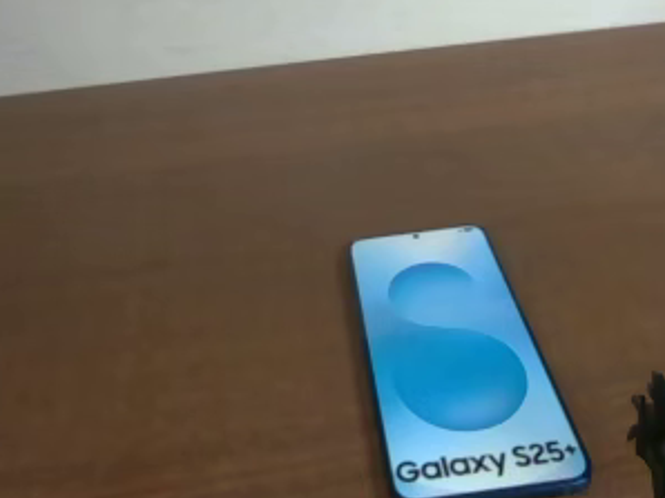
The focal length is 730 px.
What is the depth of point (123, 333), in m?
0.36
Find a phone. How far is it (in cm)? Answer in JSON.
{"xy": [485, 447], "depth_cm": 27.9}
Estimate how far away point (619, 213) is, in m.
0.41
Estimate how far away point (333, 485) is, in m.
0.28
